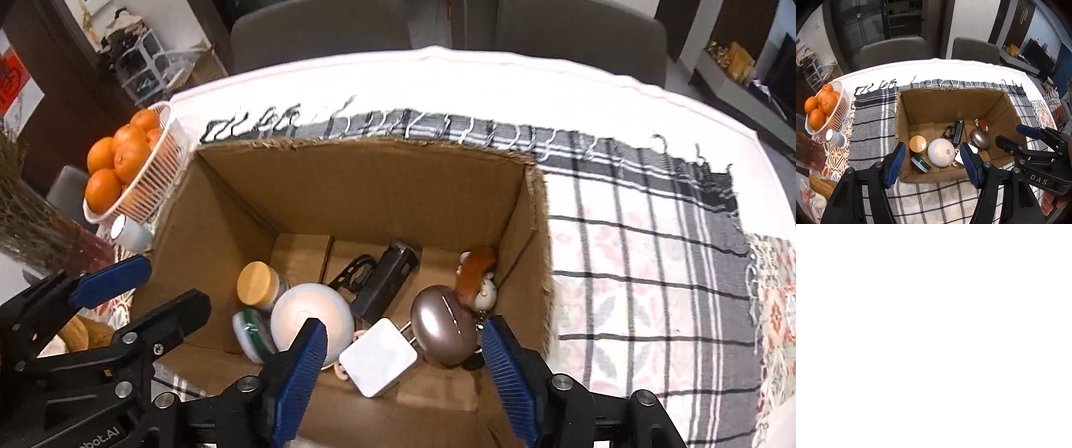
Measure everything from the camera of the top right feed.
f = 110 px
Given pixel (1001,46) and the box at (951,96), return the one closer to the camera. the box at (951,96)
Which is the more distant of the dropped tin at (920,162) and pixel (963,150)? the dropped tin at (920,162)
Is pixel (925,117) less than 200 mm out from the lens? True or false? false
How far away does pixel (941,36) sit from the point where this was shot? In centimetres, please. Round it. about 110 cm
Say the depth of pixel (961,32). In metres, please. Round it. about 0.98 m
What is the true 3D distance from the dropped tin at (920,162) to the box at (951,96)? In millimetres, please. about 157 mm
